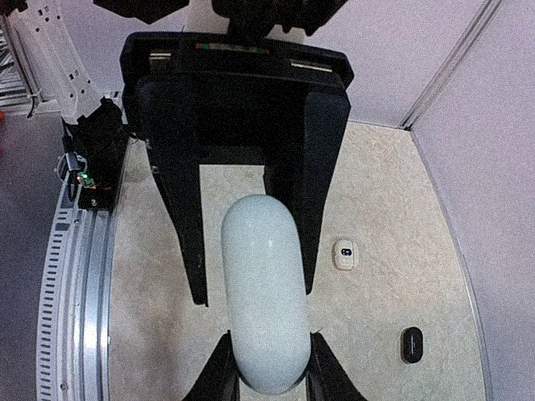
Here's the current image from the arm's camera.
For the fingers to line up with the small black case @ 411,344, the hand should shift 25 cm to the right.
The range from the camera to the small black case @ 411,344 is 41 cm.
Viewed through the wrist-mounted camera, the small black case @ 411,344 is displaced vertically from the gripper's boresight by 31 cm down.
